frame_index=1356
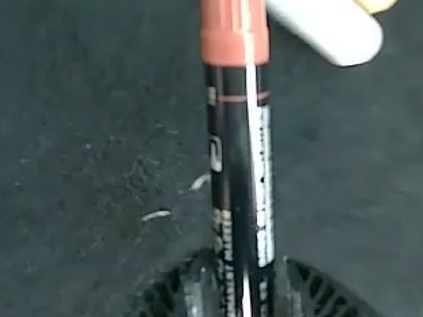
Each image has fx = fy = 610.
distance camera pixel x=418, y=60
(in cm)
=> ~16.2 centimeters
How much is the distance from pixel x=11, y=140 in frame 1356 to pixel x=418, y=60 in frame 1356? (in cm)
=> ~10.7 centimeters
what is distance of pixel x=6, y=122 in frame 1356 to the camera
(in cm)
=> ~15.8 centimeters
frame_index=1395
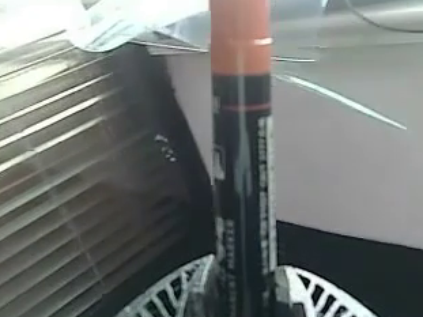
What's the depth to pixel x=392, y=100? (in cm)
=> ~53.3 centimeters
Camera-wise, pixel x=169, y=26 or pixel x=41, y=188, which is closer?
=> Pixel x=169, y=26
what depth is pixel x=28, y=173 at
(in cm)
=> ~71.7 centimeters
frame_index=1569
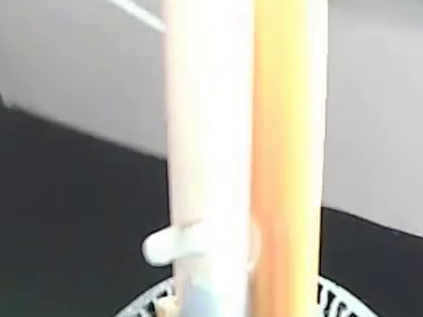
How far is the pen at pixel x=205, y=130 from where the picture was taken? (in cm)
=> ~9.9 centimeters
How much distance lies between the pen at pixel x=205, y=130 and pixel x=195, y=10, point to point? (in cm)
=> ~1.8 centimeters
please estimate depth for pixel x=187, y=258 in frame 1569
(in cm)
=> ~10.6 centimeters
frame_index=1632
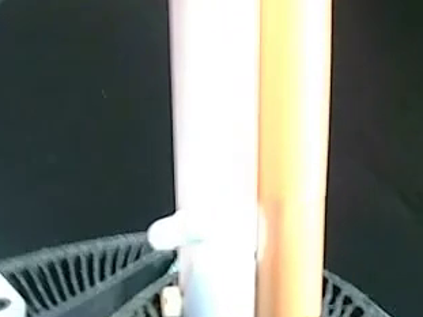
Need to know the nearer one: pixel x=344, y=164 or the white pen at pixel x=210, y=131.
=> The white pen at pixel x=210, y=131
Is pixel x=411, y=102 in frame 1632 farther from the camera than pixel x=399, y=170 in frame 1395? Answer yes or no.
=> No
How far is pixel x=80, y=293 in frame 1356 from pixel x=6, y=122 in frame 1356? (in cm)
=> ~4.8 centimeters
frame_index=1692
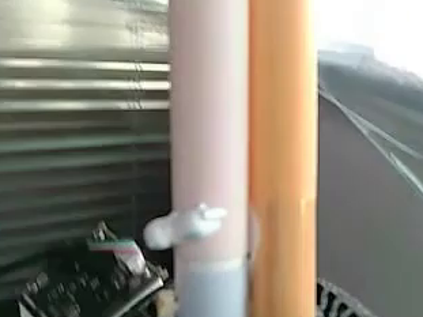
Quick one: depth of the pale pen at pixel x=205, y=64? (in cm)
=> ~9.6 centimeters
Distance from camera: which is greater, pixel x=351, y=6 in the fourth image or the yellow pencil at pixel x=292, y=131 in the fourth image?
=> Pixel x=351, y=6 in the fourth image
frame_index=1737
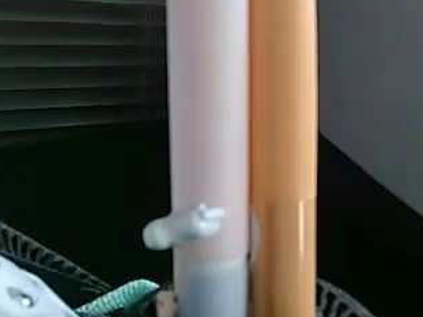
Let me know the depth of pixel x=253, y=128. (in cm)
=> ~10.3 centimeters
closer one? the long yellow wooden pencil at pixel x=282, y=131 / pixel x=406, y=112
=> The long yellow wooden pencil at pixel x=282, y=131
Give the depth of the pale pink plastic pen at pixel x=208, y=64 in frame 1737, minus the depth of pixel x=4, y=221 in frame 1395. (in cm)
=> -60.7 centimeters
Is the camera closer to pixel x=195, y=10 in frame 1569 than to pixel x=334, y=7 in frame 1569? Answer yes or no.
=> Yes
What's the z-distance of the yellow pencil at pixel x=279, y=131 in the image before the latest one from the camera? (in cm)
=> ~9.9 centimeters
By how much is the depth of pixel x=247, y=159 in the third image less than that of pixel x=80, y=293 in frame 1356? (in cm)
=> 6.7 centimeters
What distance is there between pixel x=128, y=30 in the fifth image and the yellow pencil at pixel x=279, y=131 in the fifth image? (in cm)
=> ~64.8 centimeters
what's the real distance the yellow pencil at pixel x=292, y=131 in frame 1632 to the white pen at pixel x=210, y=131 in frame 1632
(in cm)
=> ~1.4 centimeters
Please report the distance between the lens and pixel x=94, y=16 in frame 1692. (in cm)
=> ~69.9 centimeters
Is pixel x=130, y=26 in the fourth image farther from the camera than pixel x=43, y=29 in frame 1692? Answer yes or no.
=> No
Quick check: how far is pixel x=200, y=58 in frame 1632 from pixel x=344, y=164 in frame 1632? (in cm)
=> ~33.0 centimeters
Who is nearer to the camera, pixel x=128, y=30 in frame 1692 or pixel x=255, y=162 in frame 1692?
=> Pixel x=255, y=162 in frame 1692
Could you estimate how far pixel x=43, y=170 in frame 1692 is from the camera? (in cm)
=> ~74.0 centimeters
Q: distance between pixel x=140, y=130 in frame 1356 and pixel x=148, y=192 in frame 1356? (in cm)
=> ~1.7 centimeters
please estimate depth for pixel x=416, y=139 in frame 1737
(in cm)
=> ~58.9 centimeters
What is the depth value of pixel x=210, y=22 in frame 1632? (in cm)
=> ~9.8 centimeters
